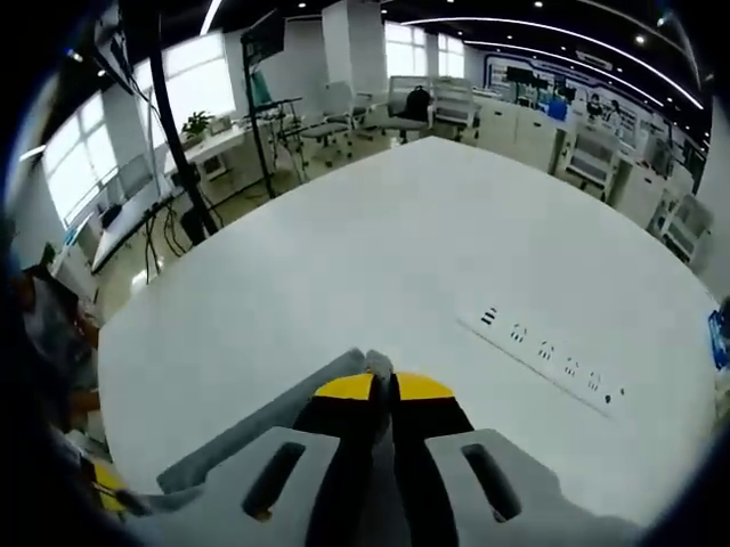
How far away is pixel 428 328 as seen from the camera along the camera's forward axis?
0.847 ft

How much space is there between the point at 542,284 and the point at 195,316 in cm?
50.8

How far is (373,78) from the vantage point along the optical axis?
3213mm

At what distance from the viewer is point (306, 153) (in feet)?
9.38

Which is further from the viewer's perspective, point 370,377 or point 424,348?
point 424,348

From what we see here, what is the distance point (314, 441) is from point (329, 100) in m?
3.46

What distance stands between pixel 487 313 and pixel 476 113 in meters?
2.51

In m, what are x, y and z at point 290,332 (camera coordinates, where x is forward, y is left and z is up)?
(0.265, 0.102, -0.076)

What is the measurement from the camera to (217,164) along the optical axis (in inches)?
111.17

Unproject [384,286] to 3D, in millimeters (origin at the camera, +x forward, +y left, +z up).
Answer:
(305, -10, -23)

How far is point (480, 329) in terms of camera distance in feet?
0.82

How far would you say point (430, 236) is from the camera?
1.218 ft

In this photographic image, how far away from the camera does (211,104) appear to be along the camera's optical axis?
2.48 meters

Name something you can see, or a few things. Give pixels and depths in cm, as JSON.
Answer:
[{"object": "power strip", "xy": [548, 356], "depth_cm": 21.3}]

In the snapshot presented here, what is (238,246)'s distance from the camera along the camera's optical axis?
15.32 inches

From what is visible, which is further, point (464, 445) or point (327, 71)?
point (327, 71)

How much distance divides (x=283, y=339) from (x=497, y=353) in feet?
0.79

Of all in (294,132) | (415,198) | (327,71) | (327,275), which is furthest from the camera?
(327,71)
